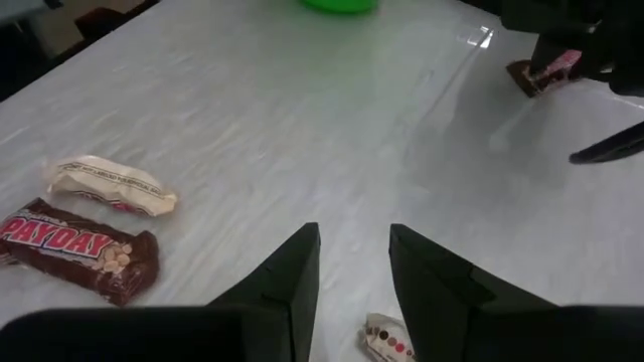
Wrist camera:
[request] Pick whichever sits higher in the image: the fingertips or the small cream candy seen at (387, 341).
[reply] The fingertips.
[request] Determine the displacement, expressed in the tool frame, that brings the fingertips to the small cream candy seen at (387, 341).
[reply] 2.3 cm to the right, then 8.0 cm down, then 3.3 cm forward.
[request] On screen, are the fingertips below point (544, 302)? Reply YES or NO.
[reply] NO.
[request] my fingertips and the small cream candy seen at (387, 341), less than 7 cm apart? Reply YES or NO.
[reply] NO.
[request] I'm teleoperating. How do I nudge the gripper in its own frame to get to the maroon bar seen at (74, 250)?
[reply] 13.6 cm to the left, then 3.4 cm down, then 4.4 cm forward.
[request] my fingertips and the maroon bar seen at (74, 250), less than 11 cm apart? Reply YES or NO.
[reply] NO.
